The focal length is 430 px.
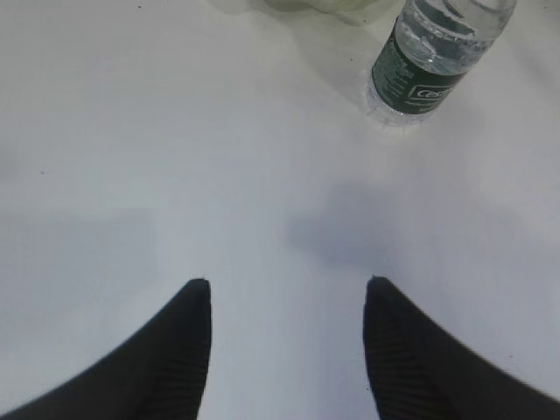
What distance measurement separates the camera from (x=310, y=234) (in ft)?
1.058

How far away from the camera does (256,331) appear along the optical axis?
0.299m

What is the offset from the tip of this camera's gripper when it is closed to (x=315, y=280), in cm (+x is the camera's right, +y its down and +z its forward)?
(2.3, 2.9, 19.2)

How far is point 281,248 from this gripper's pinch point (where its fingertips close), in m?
0.197

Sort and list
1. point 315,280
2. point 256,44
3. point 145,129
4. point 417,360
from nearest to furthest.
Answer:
point 417,360 < point 315,280 < point 145,129 < point 256,44

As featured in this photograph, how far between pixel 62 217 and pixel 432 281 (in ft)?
0.897

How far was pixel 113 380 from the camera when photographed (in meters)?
0.072

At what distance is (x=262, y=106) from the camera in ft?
1.156

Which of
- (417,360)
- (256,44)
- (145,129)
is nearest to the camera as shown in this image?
(417,360)

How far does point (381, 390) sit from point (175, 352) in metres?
0.052

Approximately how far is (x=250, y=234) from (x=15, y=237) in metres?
0.165

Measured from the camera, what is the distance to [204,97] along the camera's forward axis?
350 millimetres

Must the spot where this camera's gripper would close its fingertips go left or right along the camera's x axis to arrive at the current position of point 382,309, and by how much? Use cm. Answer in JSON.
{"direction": "right", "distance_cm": 2.2}

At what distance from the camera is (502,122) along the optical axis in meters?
0.364

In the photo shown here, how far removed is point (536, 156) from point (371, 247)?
163 mm

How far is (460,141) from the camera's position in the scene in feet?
1.169

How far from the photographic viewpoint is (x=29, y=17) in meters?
0.359

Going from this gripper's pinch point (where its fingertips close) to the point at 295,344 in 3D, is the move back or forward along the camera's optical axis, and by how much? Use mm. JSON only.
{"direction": "forward", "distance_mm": 178}

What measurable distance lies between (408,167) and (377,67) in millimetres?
82

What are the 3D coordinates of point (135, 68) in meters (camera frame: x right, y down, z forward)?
(-0.118, -0.104, 0.353)

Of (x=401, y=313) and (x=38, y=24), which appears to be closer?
(x=401, y=313)

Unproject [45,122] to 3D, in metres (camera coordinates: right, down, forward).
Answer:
(-0.179, -0.057, 0.333)

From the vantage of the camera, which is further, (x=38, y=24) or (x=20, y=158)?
(x=38, y=24)

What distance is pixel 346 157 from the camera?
344 millimetres

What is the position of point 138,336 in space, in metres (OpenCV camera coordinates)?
(-0.029, 0.028, 0.088)

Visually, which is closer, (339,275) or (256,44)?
(339,275)

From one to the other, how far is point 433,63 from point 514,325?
0.196 metres
